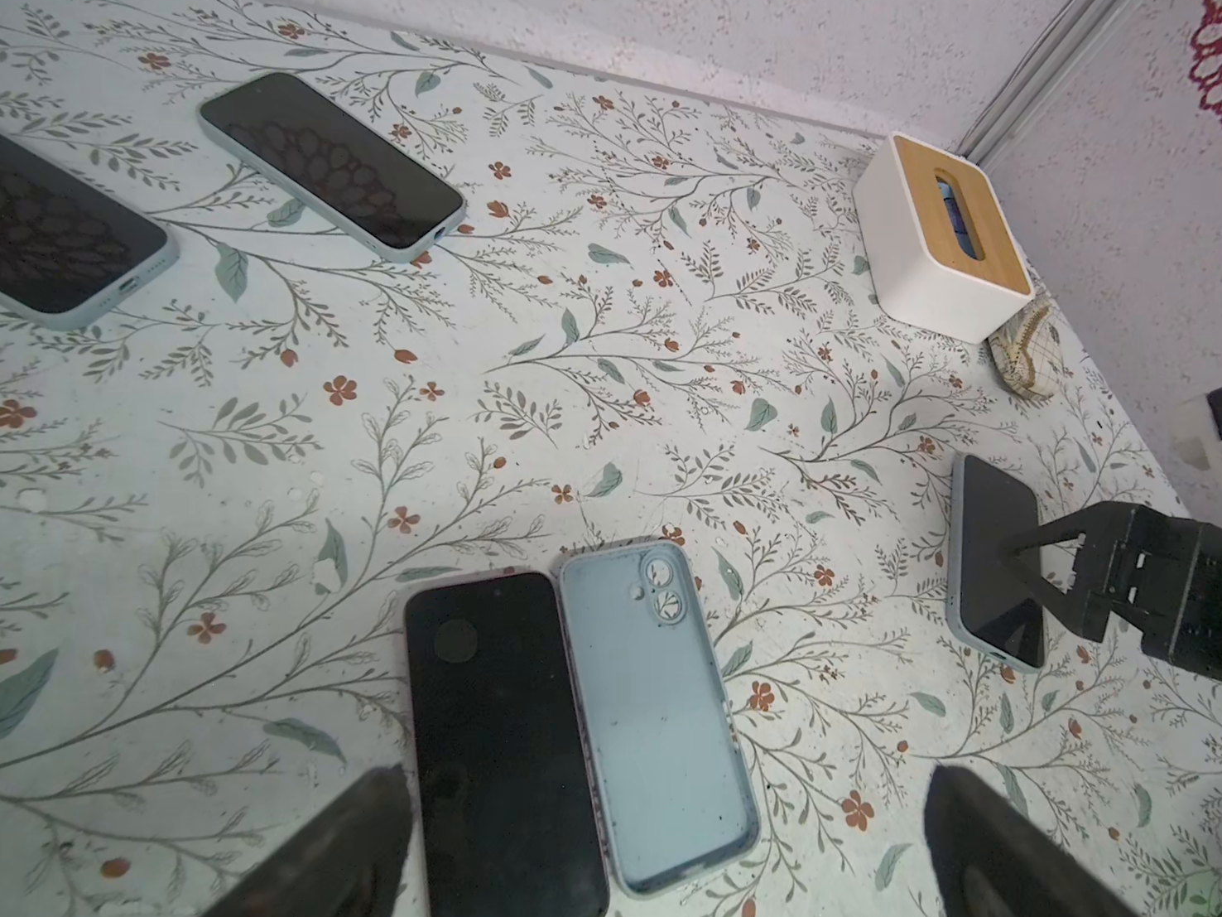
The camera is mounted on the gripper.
In the frame, the tissue box at [950, 275] relative to the phone case at [679, 818] is on the right.
The way the phone case at [679, 818] must go, vertically in the frame, to land at the tissue box at [950, 275] is up.
Against the tissue box at [950, 275], in depth from the camera, the phone case at [679, 818] is closer.
